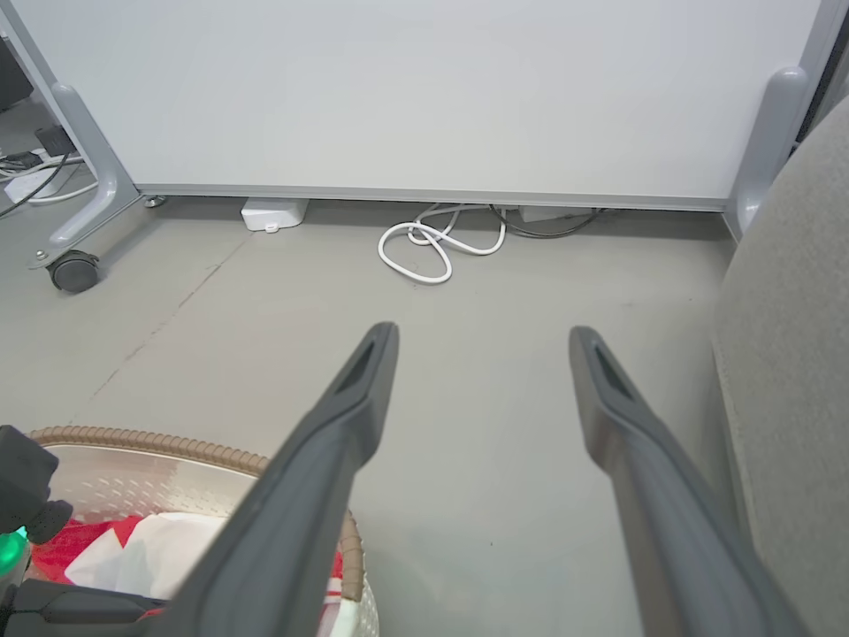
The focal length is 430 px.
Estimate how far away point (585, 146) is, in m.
0.550
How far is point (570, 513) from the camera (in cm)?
37.8
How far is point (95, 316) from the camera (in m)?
0.598
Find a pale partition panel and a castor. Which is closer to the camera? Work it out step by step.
Pale partition panel: pixel (420, 89), depth ≈ 53.2 cm
Castor: pixel (74, 270), depth ≈ 62.2 cm
Comparison: 53.2 < 62.2
Closer to the camera: pale partition panel
